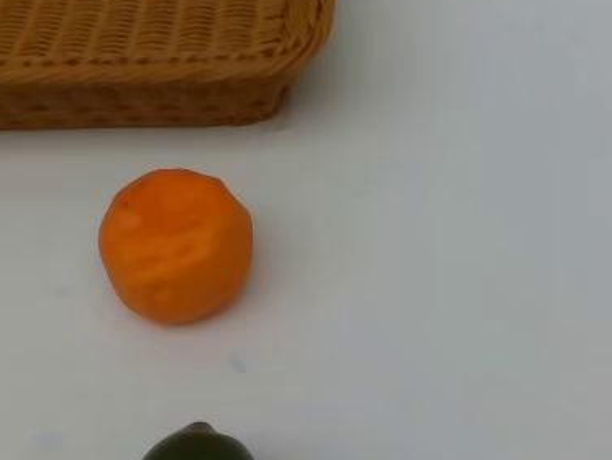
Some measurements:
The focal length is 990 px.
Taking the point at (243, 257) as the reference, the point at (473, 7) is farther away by 16.6 centimetres.
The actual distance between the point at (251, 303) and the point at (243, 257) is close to 3.5 centimetres.
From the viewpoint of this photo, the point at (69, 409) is 43.8 centimetres away.
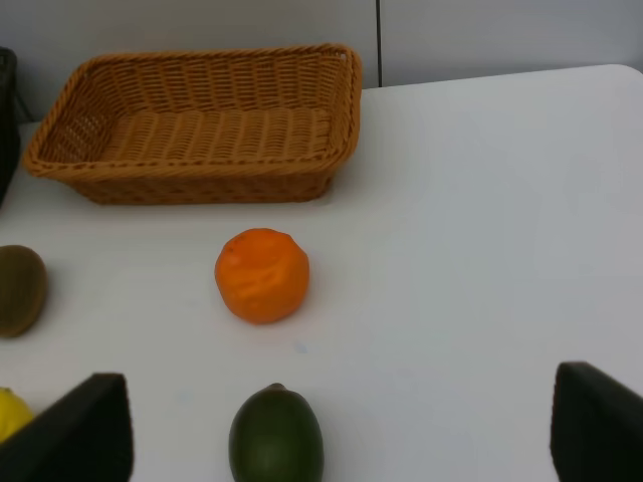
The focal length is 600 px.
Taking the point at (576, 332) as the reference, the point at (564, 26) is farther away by 21.6 centimetres.
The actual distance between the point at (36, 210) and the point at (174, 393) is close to 26.5 centimetres.
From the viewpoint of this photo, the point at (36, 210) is 58.3 centimetres away.
